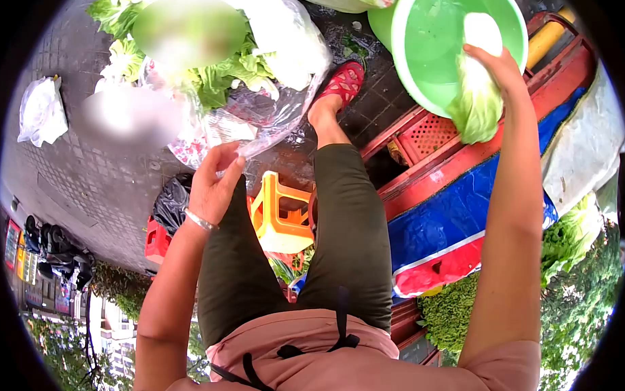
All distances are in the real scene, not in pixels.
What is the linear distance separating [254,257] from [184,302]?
22.1 cm

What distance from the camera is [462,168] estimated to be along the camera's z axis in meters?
0.453

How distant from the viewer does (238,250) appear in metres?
0.418

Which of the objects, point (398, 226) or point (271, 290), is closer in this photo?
point (271, 290)

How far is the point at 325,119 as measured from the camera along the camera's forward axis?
0.577 m

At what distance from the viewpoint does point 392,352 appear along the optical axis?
28.6 centimetres

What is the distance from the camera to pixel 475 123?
0.269 metres

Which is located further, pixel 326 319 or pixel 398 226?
pixel 398 226

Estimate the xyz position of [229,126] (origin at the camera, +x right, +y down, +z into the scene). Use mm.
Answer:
(-247, -207, 562)

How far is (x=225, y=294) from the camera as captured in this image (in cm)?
34.4

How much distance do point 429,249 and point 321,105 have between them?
1.686ft

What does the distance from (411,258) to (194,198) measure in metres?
0.523

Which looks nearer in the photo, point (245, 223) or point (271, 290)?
point (271, 290)

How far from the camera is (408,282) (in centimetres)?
50.1

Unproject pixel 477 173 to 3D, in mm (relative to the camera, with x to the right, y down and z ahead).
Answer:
(397, -54, 384)

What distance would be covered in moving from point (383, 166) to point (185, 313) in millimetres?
849

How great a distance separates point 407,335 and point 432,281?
0.649 meters

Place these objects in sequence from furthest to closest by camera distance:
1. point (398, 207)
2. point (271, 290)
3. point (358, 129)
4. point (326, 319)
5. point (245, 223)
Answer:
point (358, 129) > point (398, 207) > point (245, 223) > point (271, 290) > point (326, 319)

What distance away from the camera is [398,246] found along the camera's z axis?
1.783ft

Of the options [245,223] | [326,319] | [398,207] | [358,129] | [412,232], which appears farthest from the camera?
[358,129]

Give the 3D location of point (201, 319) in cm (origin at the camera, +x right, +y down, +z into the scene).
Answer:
(-22.9, 25.1, 32.5)

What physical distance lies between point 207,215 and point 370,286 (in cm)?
29.3

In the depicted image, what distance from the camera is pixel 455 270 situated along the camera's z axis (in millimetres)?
418
